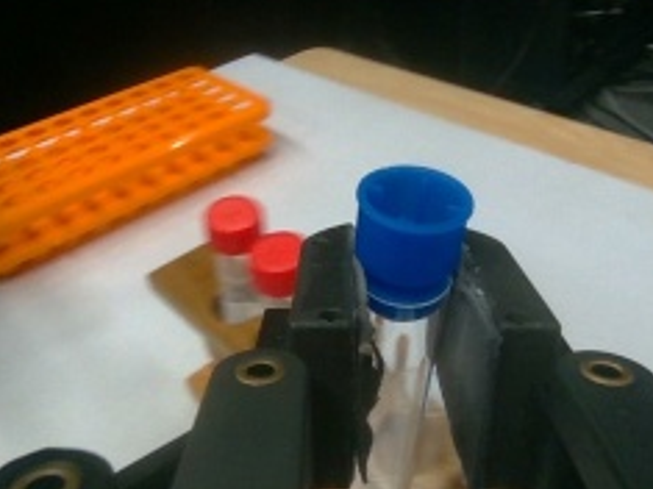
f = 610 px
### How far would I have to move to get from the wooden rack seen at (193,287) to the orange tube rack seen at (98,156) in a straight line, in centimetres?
about 22.5 centimetres

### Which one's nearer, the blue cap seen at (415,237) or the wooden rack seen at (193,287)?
the blue cap

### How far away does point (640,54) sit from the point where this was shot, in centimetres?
about 198.9 centimetres

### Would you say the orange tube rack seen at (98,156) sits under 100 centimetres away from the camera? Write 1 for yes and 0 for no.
1

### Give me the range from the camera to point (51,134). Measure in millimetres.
about 469 millimetres

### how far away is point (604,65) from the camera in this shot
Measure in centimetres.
about 184.5 centimetres

